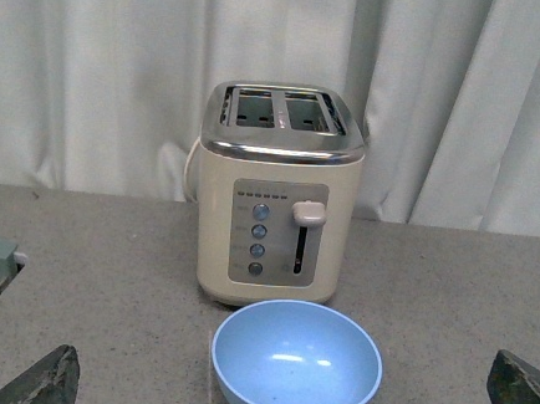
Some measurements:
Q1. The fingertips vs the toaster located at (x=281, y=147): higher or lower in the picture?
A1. Lower

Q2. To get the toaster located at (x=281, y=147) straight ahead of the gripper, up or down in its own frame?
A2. Down

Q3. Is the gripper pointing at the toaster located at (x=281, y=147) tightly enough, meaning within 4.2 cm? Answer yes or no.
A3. No

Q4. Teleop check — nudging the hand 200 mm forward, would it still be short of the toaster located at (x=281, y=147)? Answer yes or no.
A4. Yes

